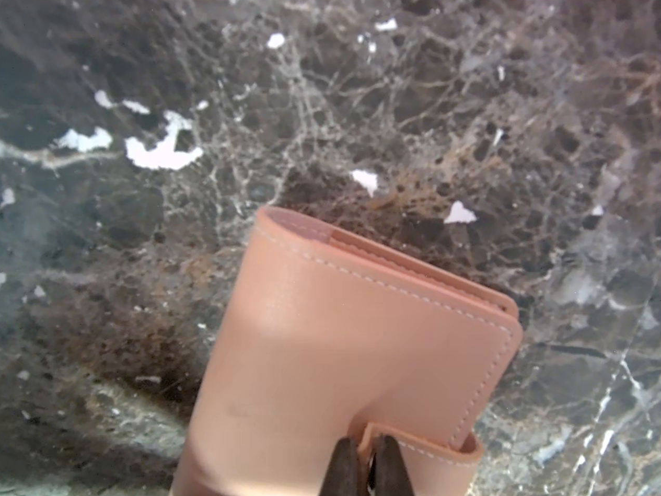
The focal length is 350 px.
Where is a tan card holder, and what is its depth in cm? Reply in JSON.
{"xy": [343, 343], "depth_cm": 8.7}
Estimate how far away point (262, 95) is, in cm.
9.5
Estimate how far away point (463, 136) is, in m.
0.096
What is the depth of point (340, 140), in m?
0.097
